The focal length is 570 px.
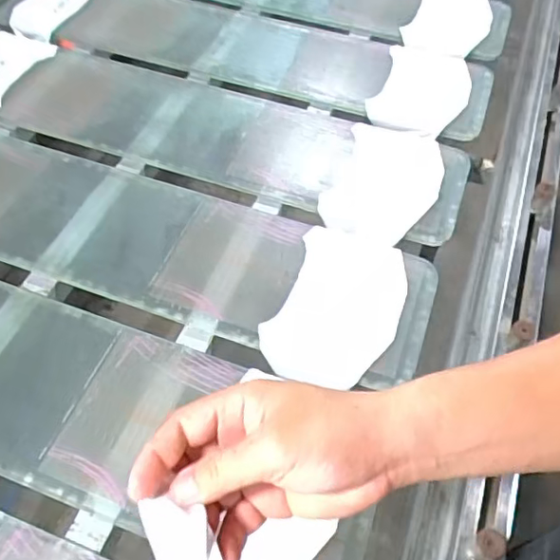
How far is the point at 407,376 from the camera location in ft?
2.147

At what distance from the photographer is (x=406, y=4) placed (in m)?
1.133

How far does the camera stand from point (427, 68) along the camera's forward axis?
3.354ft

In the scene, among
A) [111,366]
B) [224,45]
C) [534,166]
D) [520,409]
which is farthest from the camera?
[224,45]

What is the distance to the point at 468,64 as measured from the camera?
1.030 m

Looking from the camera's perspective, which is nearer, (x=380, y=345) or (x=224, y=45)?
(x=380, y=345)

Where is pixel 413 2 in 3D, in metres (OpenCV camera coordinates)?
(0.266, -0.555, 1.137)

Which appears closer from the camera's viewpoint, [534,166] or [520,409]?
[520,409]

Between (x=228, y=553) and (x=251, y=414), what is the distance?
7.2 cm

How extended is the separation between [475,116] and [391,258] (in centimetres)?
35.0

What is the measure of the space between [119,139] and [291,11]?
0.449 meters

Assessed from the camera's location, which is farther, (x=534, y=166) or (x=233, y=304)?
(x=534, y=166)

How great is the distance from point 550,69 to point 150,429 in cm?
88.3

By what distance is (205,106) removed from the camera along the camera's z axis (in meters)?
0.911

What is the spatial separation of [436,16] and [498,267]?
1.985 ft

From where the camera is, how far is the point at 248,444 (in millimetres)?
294

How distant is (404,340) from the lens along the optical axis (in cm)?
67.5

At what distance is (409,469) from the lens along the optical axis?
1.034ft

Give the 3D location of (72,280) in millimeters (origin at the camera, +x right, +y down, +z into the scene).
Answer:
(-262, 1, 720)

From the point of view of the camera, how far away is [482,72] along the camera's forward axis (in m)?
1.009

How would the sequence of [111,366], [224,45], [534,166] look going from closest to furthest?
1. [111,366]
2. [534,166]
3. [224,45]

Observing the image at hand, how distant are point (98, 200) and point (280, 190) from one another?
0.252 metres

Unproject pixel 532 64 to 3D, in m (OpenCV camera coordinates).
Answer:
(0.452, -0.385, 1.016)
